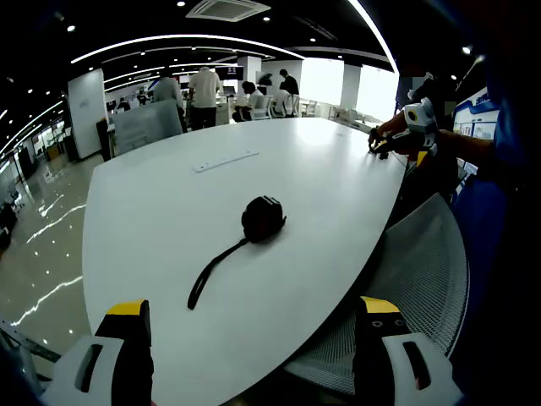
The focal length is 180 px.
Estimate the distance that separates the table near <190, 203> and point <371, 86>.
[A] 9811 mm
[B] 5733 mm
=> [B]
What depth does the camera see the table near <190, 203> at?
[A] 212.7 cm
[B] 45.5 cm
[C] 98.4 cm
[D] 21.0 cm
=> [B]
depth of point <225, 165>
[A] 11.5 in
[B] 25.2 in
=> [B]
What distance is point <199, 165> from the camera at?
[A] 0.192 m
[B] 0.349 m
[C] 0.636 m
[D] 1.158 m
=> [C]
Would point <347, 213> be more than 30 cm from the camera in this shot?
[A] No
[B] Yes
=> [B]
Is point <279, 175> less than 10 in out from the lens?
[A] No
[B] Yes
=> [A]
